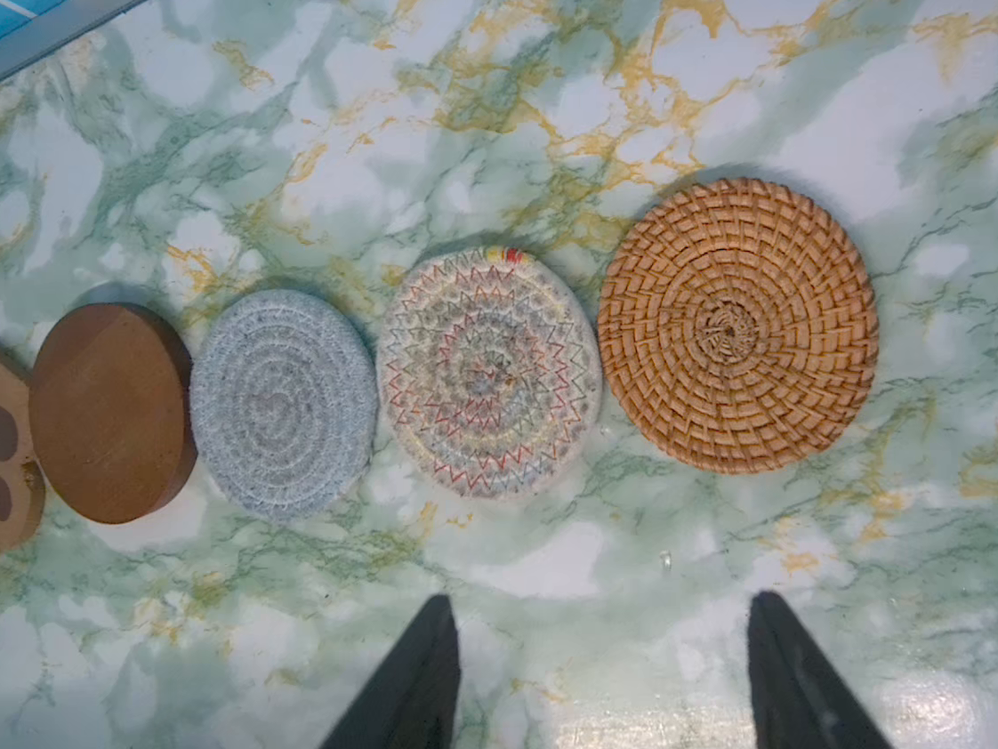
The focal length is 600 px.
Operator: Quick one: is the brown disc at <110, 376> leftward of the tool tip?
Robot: Yep
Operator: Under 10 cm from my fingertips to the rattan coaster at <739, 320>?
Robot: Nope
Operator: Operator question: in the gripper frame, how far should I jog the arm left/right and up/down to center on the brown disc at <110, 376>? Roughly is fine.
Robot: Left: 24 cm, down: 8 cm
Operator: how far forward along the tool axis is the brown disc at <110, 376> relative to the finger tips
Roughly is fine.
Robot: About 19 cm
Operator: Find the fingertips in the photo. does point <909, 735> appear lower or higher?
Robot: Lower
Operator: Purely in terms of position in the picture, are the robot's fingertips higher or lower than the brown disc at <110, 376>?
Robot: Lower
